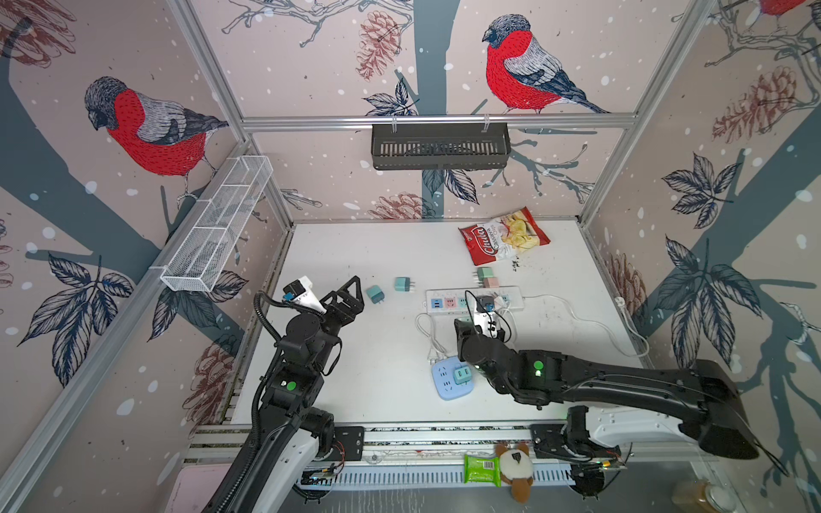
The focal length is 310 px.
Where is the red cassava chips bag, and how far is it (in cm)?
(506, 236), 110.5 cm
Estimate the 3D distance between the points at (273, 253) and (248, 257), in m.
0.172
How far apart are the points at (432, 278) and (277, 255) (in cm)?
61.4
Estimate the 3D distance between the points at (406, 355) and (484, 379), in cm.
38.8
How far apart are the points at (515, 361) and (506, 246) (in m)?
0.594
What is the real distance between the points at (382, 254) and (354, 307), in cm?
47.8
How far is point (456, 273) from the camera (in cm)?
108.3
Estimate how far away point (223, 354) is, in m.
0.890
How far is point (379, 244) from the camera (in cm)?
116.4
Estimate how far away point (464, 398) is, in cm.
81.2
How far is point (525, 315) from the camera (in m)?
0.977
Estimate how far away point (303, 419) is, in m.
0.549
